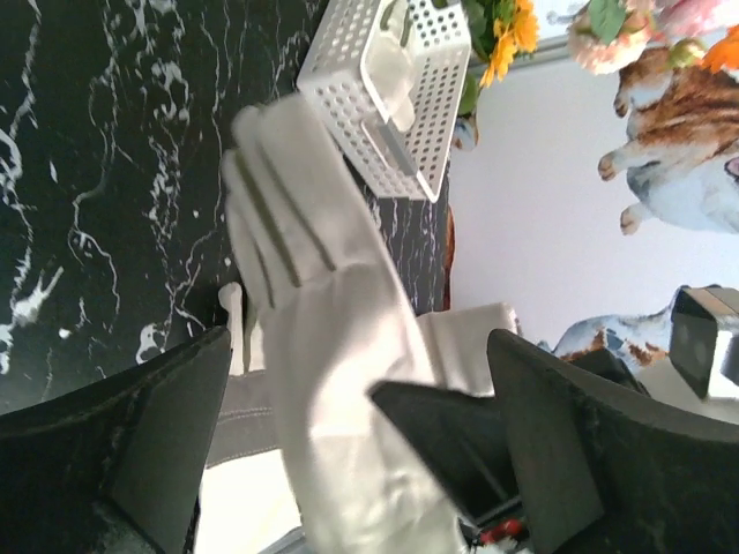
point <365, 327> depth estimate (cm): 22.0
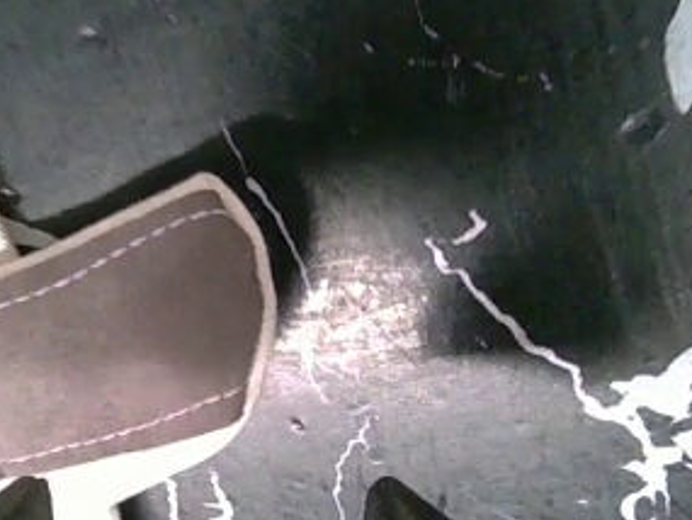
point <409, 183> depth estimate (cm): 15.9
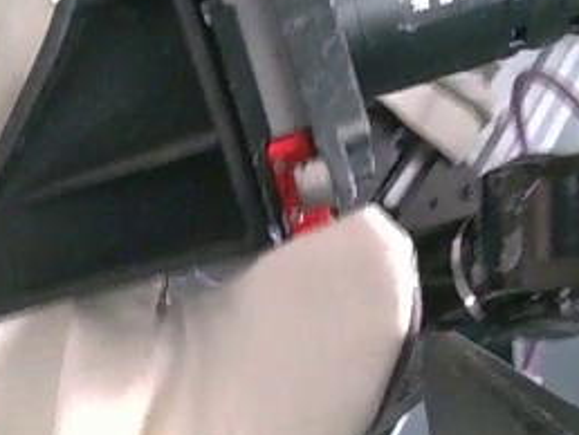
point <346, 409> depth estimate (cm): 15.5
